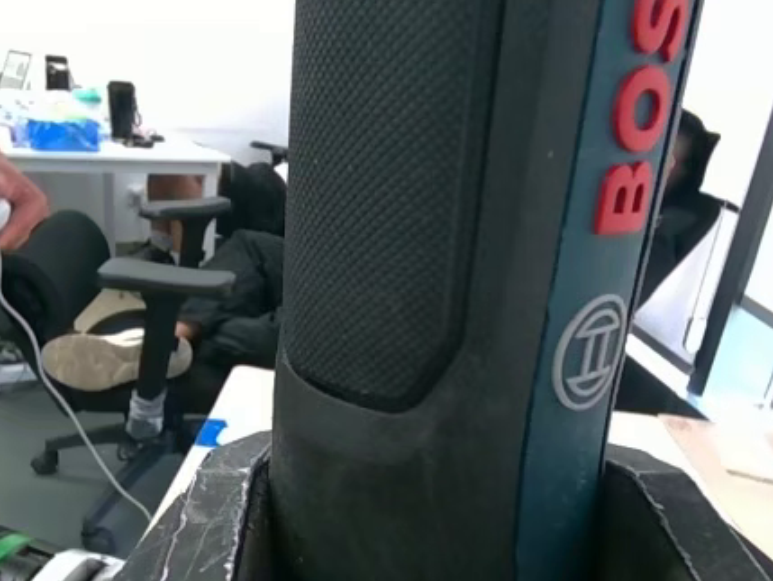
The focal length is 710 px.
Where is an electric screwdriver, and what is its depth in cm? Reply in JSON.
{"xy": [485, 94], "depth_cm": 5.5}
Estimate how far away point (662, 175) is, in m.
0.064
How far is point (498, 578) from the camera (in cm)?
6.9
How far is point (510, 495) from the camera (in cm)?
6.5
